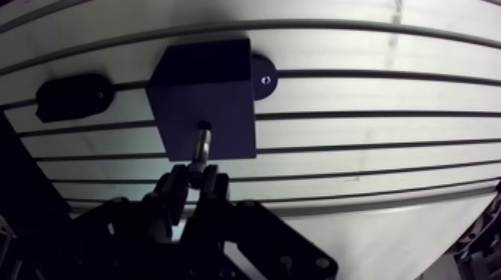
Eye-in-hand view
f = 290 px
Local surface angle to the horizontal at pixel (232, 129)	1°
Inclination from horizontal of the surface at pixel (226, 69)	89°
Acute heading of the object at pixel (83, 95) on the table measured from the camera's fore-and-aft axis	89°
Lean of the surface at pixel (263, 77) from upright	75°
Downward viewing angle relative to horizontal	47°
